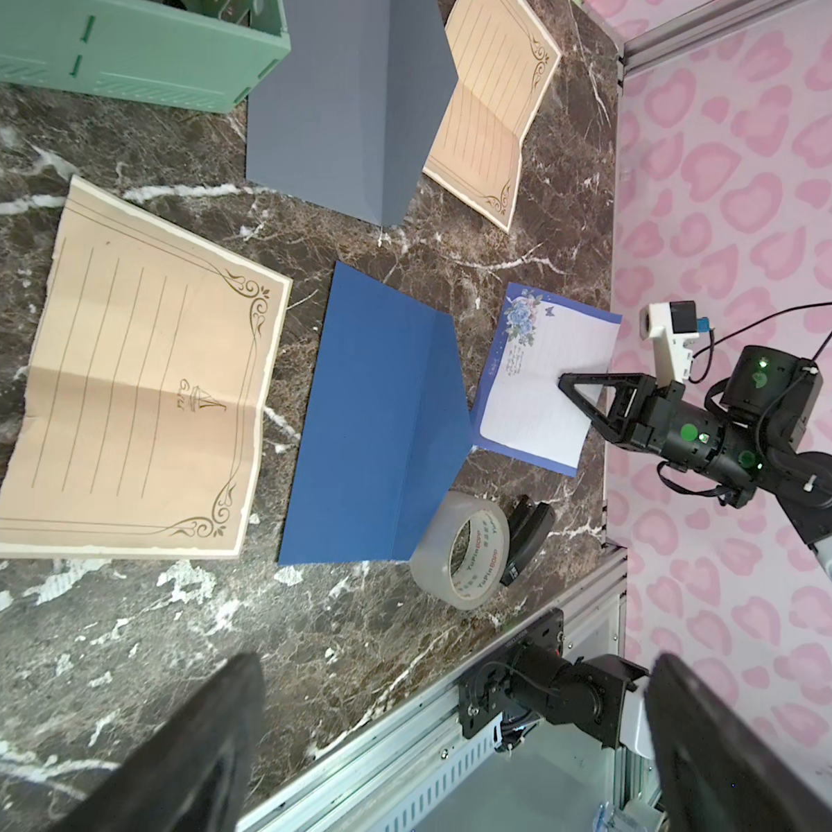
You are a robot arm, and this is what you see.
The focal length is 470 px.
* **the grey envelope @ (349, 105) relative offset (hand frame):** Left: 81 millimeters, up: 125 millimeters, forward: 354 millimeters.
* **the green file organizer @ (136, 50) relative offset (hand frame):** Left: 148 millimeters, up: 132 millimeters, forward: 201 millimeters.
* **fingertip distance (the paper @ (132, 475)):** 252 millimeters.
